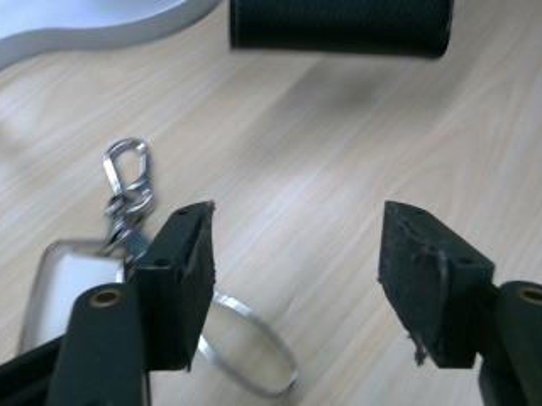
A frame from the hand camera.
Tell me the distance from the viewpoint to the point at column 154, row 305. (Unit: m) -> 0.071 m
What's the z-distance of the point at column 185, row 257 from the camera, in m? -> 0.077 m
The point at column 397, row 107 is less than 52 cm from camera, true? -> yes
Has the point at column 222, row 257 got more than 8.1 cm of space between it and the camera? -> yes
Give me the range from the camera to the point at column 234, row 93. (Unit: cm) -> 21.4 cm
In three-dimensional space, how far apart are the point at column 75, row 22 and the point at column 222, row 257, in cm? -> 18.0 cm
